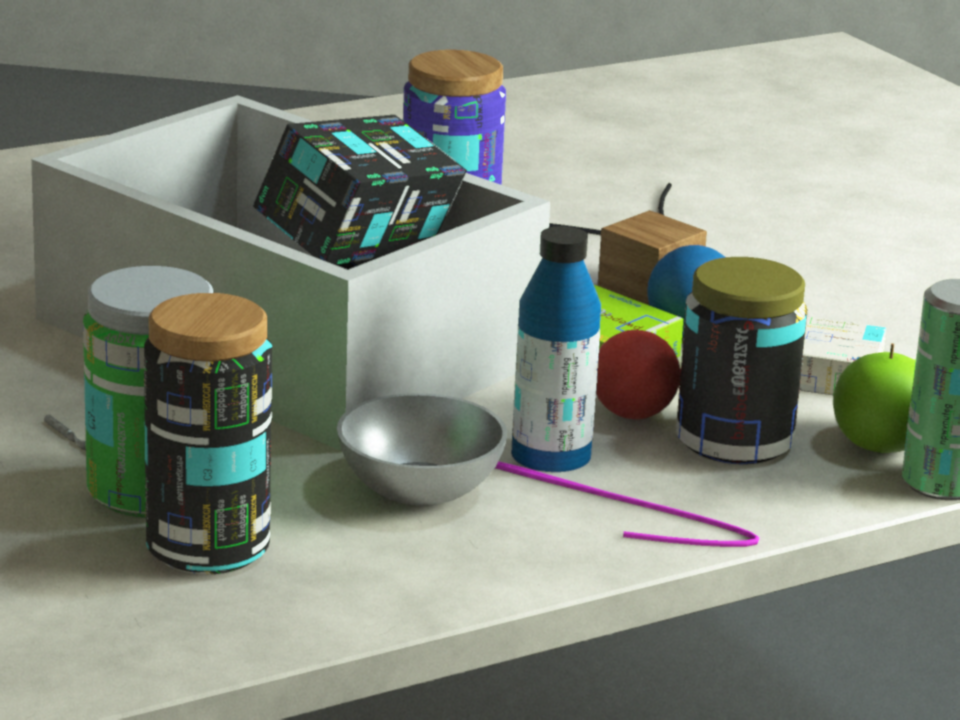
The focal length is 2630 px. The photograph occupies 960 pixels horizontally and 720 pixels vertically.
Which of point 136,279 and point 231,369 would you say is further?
point 136,279

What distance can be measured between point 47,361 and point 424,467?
34.4cm

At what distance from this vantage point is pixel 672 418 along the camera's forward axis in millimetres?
1763

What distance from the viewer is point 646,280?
1.91m

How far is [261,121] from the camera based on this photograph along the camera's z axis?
1934mm

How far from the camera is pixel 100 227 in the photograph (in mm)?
1792

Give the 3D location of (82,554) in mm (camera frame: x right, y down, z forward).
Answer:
(-235, 115, 1559)

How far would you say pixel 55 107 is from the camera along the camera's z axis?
436.8 centimetres

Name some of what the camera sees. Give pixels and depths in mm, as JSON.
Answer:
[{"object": "bowl", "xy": [421, 443], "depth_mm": 1683}, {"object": "box", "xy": [358, 187], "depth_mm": 1712}]

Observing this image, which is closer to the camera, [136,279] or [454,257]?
[136,279]

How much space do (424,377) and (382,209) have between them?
116 millimetres

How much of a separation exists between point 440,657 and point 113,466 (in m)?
0.24

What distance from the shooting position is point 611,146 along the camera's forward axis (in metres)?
2.25

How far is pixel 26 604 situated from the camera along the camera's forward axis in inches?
59.17

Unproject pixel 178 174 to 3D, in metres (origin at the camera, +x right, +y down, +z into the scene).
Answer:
(-0.220, -0.135, 1.919)

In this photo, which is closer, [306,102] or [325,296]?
[325,296]

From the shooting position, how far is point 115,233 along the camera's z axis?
178.3cm

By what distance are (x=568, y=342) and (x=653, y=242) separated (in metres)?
0.28
